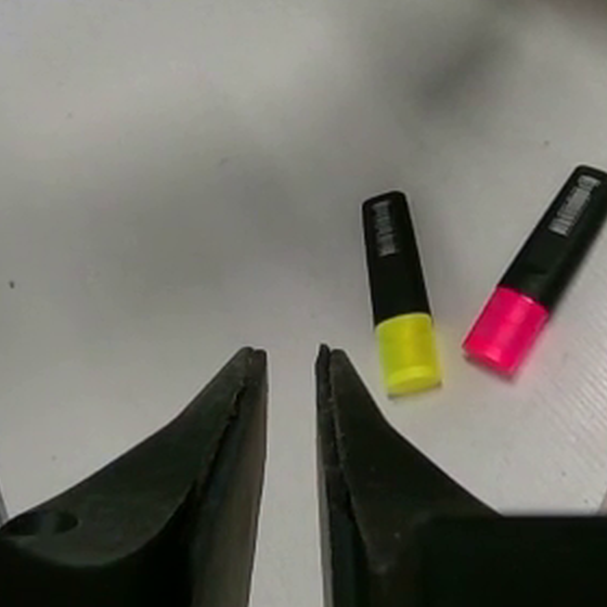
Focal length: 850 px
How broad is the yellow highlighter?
I'd say 2.6 centimetres.
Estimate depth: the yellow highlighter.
About 38.9 centimetres.
